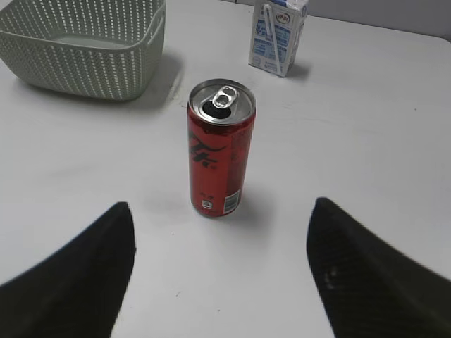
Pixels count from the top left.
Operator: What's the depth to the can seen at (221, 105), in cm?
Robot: I'd estimate 26.2 centimeters.
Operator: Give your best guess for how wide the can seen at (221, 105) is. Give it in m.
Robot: Roughly 0.049 meters.
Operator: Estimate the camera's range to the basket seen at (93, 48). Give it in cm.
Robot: 37.5 centimeters.
